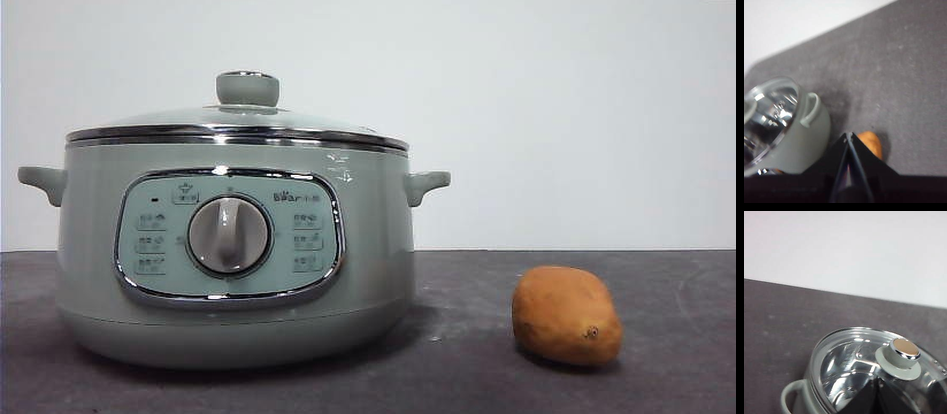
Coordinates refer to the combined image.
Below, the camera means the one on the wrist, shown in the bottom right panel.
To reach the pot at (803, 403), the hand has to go left.
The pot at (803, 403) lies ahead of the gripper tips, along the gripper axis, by 138 mm.
